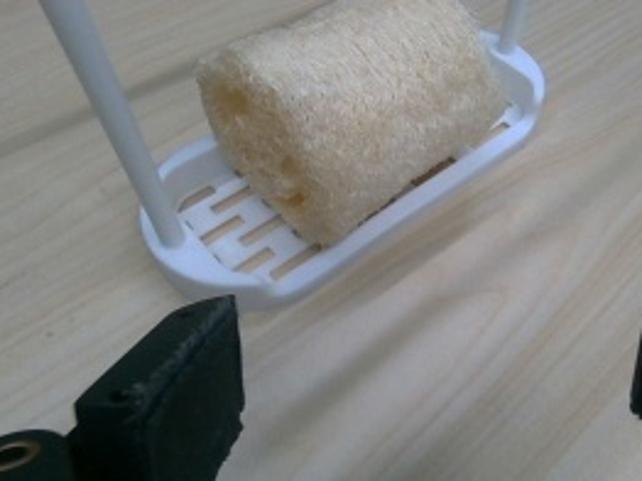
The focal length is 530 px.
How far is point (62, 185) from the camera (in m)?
0.193
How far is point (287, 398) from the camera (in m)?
0.157
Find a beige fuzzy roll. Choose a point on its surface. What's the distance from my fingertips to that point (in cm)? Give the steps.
Where the fingertips would meet: at (437, 330), depth ≈ 11.4 cm
Beige fuzzy roll: at (351, 94), depth ≈ 14.3 cm
Forward = object depth − fingertip depth = 14.3 − 11.4 = 2.9 cm
Right of the fingertips ≈ -2.1 cm
Down from the fingertips ≈ -6.1 cm
Total distance = √(forward² + right² + down²) = √(2.9² + (-2.1)² + (-6.1)²) = 7.1 cm
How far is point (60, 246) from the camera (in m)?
0.179
